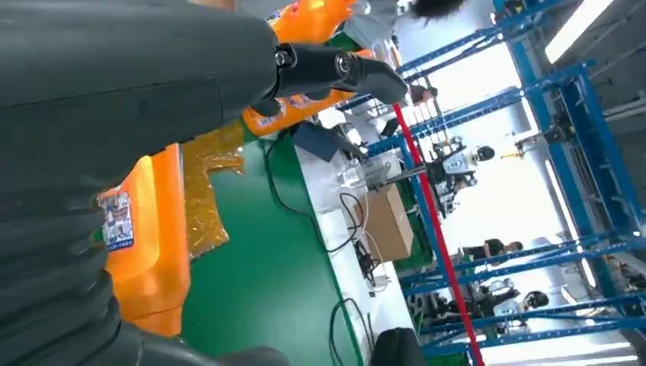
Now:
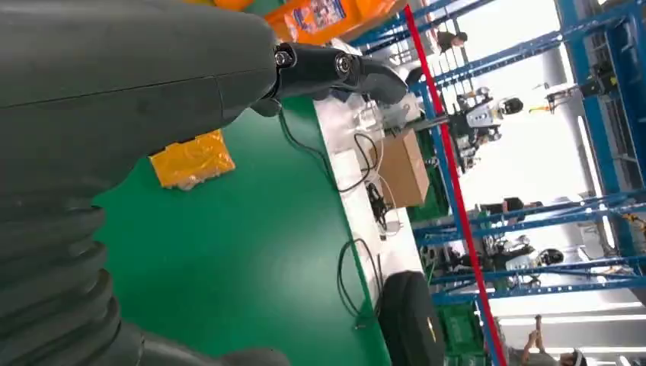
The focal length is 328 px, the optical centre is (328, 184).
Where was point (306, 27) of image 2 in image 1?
[295, 104]
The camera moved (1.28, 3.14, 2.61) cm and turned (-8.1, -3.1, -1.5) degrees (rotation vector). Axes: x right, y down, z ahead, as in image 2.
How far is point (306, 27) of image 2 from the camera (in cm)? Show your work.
Match in image 1: (295, 104)
Lens distortion: small
With the camera's turn undone = (295, 104) rotated by (8.1, 3.1, 1.5) degrees = (315, 53)
Disparity in y = 53 - 27 = 26 px
Pixels from centre = 53 - 184 = -131 px
Depth = (focal length * move down - pixels from centre * move ahead) / disparity = (328 * 3.14 - (-131) * 2.61) / 26 = (1029.92 - (-341.91)) / 26 = 1371.83 / 26 = 52.8 cm
